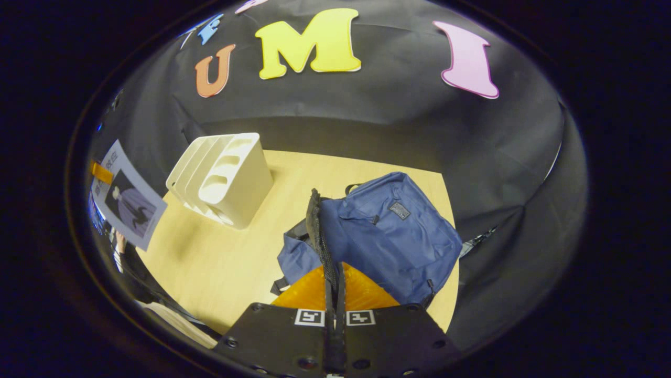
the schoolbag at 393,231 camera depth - 32.8 cm
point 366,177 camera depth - 51.8 cm
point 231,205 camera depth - 33.0 cm
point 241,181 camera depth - 35.5 cm
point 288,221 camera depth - 41.3 cm
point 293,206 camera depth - 44.9 cm
